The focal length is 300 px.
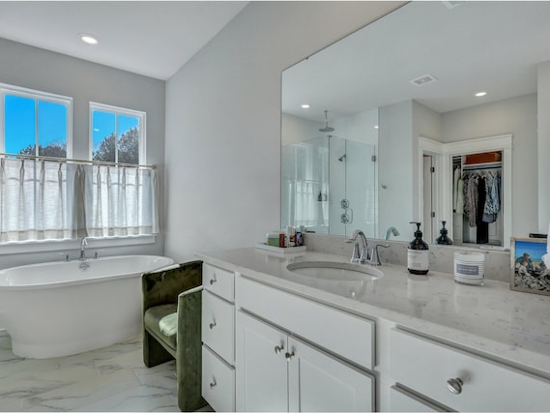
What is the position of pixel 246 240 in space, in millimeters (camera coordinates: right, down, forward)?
(-227, 266, 2363)

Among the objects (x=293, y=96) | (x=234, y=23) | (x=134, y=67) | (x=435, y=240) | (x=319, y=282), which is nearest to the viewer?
(x=319, y=282)

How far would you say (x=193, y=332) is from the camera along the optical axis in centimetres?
169

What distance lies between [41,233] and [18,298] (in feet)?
3.44

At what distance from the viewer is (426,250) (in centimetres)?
117

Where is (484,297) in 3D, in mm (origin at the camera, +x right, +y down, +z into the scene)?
(614, 266, 872)

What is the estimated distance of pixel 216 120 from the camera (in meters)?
2.79

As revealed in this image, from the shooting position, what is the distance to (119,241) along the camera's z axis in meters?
3.58

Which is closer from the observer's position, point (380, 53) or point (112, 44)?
point (380, 53)

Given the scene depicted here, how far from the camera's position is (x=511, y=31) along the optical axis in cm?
102

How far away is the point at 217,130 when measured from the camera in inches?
109

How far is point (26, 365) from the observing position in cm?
225

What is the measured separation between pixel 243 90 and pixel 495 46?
1.74 meters

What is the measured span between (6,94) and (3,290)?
2005 millimetres

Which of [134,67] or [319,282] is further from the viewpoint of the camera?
[134,67]

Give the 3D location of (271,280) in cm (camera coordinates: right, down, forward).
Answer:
(-1, 28, 114)

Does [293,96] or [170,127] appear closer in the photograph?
[293,96]

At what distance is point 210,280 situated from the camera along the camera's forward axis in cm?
160

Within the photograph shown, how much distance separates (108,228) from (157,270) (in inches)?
60.5

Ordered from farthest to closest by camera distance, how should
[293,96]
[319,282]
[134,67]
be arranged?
[134,67], [293,96], [319,282]

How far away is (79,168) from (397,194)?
3.28m

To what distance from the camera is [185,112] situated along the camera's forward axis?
3.40m

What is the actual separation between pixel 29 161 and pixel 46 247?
89cm
